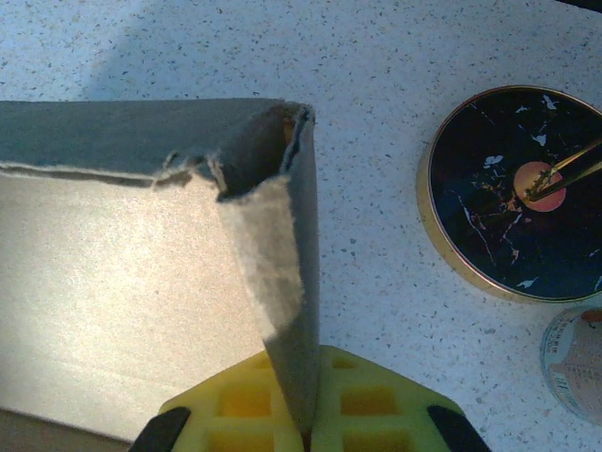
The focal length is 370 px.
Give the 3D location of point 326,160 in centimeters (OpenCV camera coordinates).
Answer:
(1.8, -5.0, 26.8)

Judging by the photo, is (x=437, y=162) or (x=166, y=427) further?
(x=437, y=162)

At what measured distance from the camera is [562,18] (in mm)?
303

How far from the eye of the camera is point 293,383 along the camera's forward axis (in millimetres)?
60

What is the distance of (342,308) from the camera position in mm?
245

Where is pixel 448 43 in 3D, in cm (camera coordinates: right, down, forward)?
(11.8, -15.0, 29.5)

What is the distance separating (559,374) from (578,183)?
0.126 meters

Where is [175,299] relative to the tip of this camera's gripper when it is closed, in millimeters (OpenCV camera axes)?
(-49, -9, 43)

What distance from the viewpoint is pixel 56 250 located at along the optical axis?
0.139 m

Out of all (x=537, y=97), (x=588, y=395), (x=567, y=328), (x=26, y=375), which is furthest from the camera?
(x=537, y=97)

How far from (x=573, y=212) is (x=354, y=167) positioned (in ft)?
0.489

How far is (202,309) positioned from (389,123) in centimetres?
20.6

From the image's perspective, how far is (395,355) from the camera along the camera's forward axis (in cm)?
23.9

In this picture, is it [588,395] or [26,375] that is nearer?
[26,375]

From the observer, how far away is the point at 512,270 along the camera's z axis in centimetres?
23.3

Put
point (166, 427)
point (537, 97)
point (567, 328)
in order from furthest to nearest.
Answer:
1. point (537, 97)
2. point (567, 328)
3. point (166, 427)

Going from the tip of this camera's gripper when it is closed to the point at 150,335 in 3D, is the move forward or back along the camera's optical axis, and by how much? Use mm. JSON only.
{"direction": "forward", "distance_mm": 53}

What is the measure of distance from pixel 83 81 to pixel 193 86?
0.276ft

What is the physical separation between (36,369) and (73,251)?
74 mm

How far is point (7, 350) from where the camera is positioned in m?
0.166

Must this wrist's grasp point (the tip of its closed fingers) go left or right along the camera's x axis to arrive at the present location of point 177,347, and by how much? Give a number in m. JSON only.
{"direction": "left", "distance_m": 0.051}

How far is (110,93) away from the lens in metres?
0.276

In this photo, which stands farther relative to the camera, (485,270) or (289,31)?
(289,31)

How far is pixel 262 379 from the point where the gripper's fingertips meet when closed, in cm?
2.2

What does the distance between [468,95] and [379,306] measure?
0.178 m

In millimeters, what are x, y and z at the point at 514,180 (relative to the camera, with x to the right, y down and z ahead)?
(143, -33, 247)

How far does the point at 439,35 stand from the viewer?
11.66 inches
